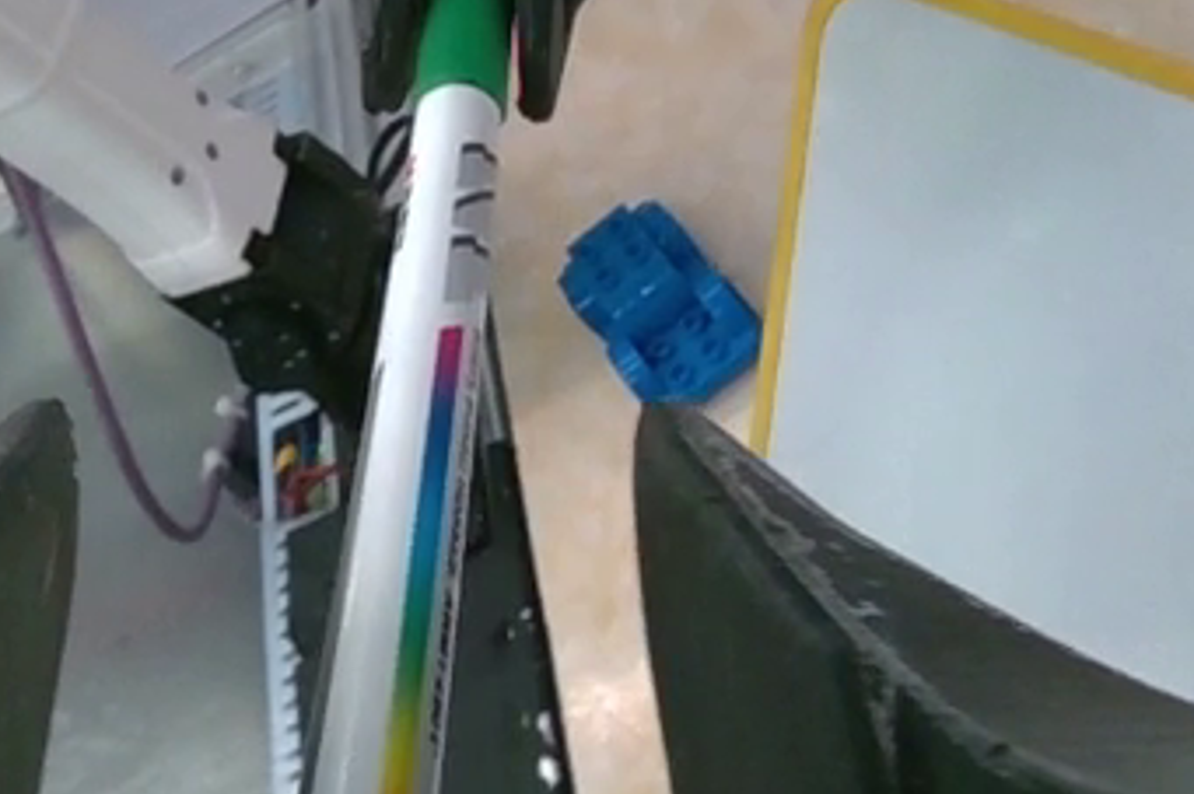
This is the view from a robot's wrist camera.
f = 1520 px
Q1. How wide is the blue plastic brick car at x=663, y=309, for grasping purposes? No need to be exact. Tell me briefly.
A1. Best guess: 5 cm.

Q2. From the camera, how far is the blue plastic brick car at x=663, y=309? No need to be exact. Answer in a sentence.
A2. The depth is 61 cm.

